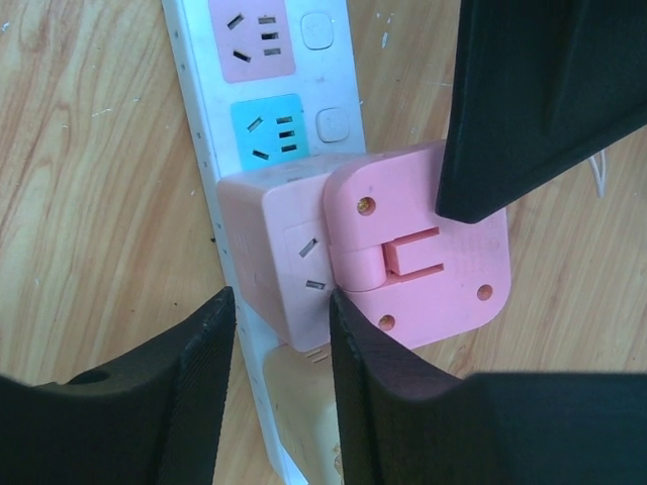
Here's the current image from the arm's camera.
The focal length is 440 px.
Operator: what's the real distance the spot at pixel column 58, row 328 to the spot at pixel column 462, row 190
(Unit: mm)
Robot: They're about 181 mm apart.
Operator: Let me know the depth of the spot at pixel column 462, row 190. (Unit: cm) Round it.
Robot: That's 12 cm.
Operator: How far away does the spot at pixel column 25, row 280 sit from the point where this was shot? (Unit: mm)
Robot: Looks like 181 mm.
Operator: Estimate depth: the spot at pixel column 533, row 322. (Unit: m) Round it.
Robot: Its depth is about 0.36 m.
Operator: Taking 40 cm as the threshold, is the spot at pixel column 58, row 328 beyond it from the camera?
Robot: No.
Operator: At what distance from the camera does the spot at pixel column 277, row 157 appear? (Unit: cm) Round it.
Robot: Estimated at 20 cm.
